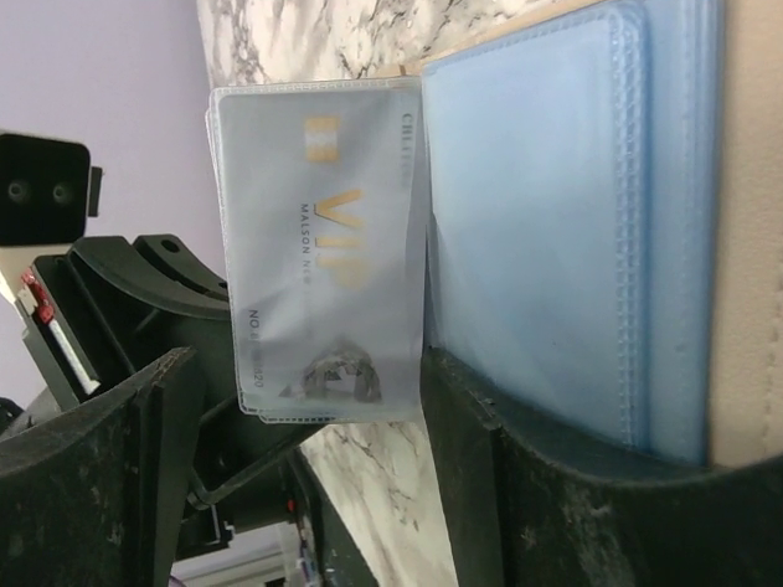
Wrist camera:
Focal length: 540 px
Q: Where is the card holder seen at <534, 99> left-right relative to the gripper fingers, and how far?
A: right: 1.5 in
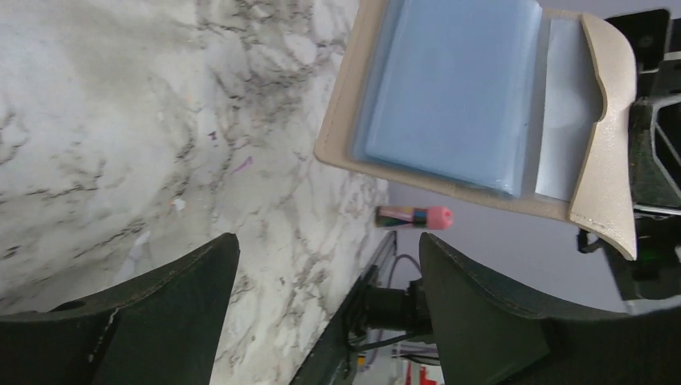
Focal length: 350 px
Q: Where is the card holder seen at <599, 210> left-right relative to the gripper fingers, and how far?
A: right: 4.5 in
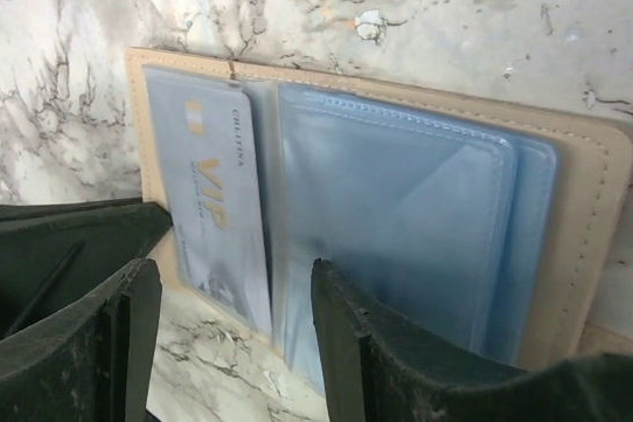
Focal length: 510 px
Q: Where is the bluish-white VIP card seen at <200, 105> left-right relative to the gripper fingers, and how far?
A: left: 0.5 in
